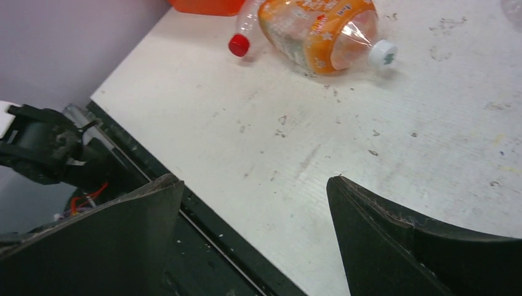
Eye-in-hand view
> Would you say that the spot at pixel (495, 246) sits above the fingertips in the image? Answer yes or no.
no
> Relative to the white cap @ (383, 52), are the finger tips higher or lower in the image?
lower
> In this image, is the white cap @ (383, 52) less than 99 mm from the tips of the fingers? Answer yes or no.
no
